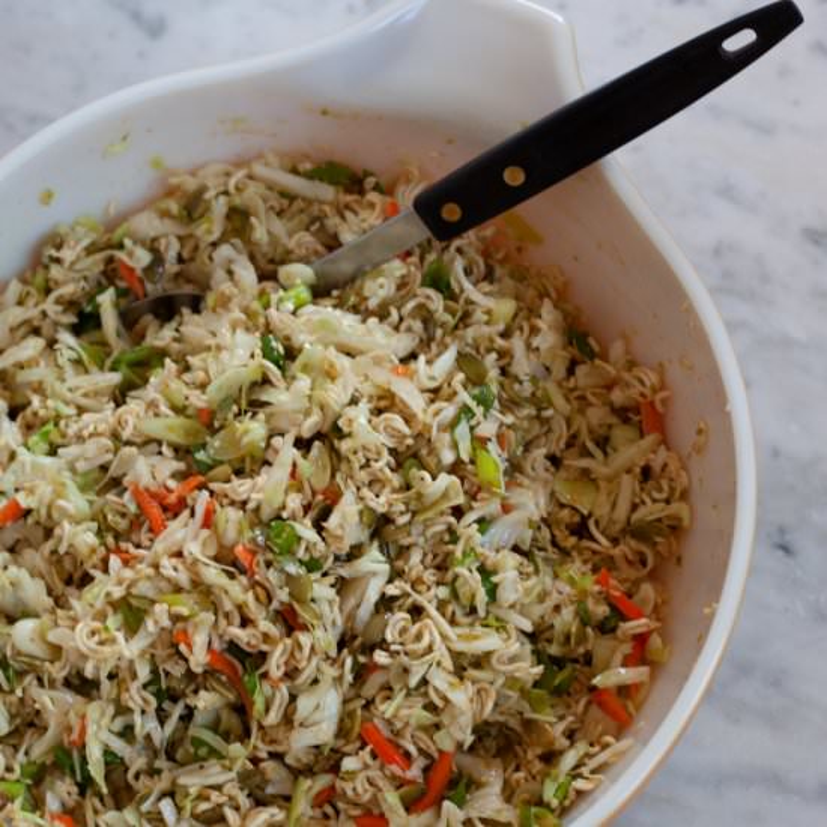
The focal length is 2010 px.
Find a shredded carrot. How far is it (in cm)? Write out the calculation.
Position in the image: (220, 668)
Opposite edges: (176, 629), (251, 698)
Apparent size = √((251 - 176)² + (698 - 629)²) = 102 px
Real size ≈ 3.2 cm
Depth = focal length · real size / apparent size = 2010 · 3.2 / 102 = 63.1 cm
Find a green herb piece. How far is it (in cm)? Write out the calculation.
Position in the image: (334, 173)
Opposite edges: (302, 173), (358, 178)
Apparent size = √((358 - 302)² + (178 - 173)²) = 56 px
Real size ≈ 2.0 cm
Depth = focal length · real size / apparent size = 2010 · 2.0 / 56 = 71.8 cm
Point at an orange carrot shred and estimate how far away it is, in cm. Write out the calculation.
Position in the image: (435, 782)
Opposite edges: (418, 812), (451, 752)
Apparent size = √((451 - 418)² + (812 - 752)²) = 68 px
Real size ≈ 2.1 cm
Depth = focal length · real size / apparent size = 2010 · 2.1 / 68 = 62.1 cm
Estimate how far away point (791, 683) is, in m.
0.726
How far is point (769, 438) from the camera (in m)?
0.754
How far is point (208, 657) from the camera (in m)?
0.616
